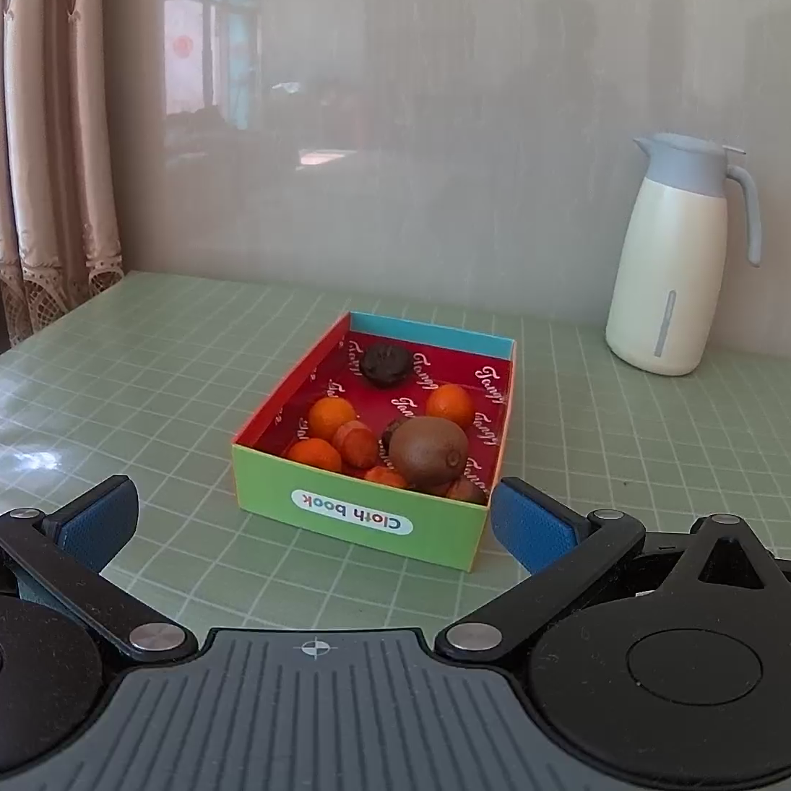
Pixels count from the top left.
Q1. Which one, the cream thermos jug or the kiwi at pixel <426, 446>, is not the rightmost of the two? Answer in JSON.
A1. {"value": "the kiwi"}

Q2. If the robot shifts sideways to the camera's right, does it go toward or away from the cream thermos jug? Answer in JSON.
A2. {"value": "toward"}

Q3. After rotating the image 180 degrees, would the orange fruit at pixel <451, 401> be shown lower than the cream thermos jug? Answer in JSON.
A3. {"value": "no"}

